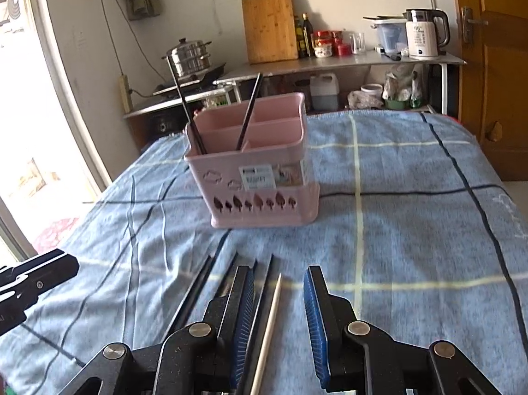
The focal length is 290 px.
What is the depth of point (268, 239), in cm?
34.4
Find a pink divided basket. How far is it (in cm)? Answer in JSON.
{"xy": [264, 184], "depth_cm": 33.4}
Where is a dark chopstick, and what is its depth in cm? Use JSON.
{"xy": [243, 132], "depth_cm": 29.5}
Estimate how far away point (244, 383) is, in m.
0.20
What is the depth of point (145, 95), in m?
1.62
